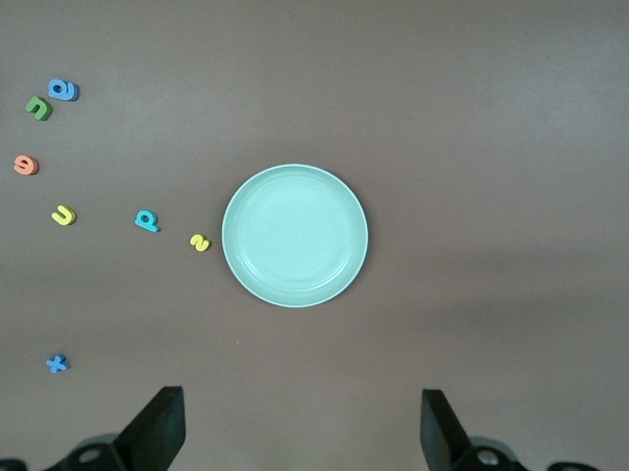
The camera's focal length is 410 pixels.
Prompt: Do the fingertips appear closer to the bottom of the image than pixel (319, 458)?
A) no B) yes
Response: A)

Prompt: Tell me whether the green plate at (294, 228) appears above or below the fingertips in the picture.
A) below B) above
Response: B)

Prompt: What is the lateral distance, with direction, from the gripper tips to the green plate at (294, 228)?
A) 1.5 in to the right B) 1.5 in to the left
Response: B)

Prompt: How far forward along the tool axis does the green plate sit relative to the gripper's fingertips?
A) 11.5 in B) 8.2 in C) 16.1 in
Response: C)

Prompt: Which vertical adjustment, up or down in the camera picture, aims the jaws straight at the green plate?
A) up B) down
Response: A)

